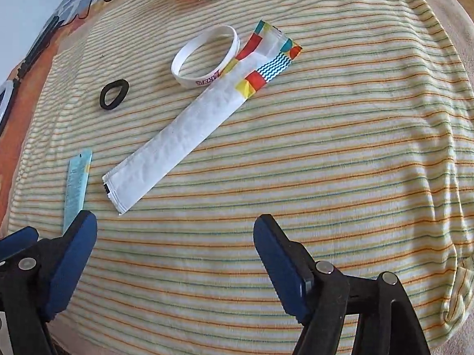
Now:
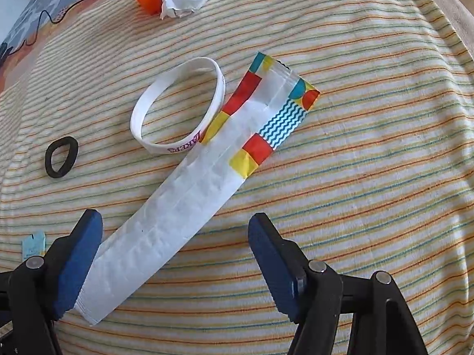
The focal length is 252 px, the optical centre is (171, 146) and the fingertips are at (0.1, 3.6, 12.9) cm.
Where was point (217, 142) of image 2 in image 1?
[229, 76]
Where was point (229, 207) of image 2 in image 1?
[234, 119]
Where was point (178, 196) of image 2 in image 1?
[200, 108]
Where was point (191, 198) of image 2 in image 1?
[208, 109]
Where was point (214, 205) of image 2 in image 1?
[223, 113]
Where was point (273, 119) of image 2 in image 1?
[268, 63]
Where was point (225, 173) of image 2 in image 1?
[232, 92]
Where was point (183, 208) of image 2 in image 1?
[202, 115]
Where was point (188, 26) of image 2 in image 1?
[218, 6]
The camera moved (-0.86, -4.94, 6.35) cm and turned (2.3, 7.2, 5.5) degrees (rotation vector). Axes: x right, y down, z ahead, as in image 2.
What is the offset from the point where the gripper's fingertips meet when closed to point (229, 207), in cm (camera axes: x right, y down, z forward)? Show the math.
Match in image 1: (234, 119)
Lens distortion: small
Without the rotation = (234, 119) rotated by (-2.3, -7.2, -5.5) degrees = (199, 125)
Shift in y = 125 − 207 = -82 px
Pixels from centre = 125 − 146 = -21 px
Depth = (focal length × move down − pixels from centre × move ahead) / shift = (252 × (-4.94) − (-21) × 6.35) / (-82) = (-1244.88 − (-133.35)) / (-82) = -1111.53 / (-82) = 13.6 cm
Right of the camera ≈ 3.2 cm
Down from the camera ≈ 3.4 cm
Offset = (right, down, depth) − fingertips = (3.2, 3.4, 13.6) − (0.1, 3.6, 12.9) = (3.1, -0.2, 0.7) cm
If I closed now, would that point be between the fingertips? maybe
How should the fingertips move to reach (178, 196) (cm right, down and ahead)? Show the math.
Match in image 1: (200, 108)
Lens distortion: small
Without the rotation = (200, 108) rotated by (-2.3, -7.2, -5.5) degrees = (165, 117)
Shift in y = 117 − 196 = -79 px
Pixels from centre = 117 − 146 = -29 px
Depth = (focal length × move down − pixels from centre × move ahead) / shift = (252 × (-4.94) − (-29) × 6.35) / (-79) = (-1244.88 − (-184.15)) / (-79) = -1060.73 / (-79) = 13.4 cm
Right of the camera = (x − centre x) × depth / focal length = (178 − 171) × 13.4 / 252 = 0.4 cm
Down from the camera = (y − centre y) × depth / focal length = (196 − 146) × 13.4 / 252 = 2.7 cm
Offset = (right, down, depth) − fingertips = (0.4, 2.7, 13.4) − (0.1, 3.6, 12.9) = (0.3, -0.9, 0.5) cm
If I closed now, would that point be between the fingertips? maybe
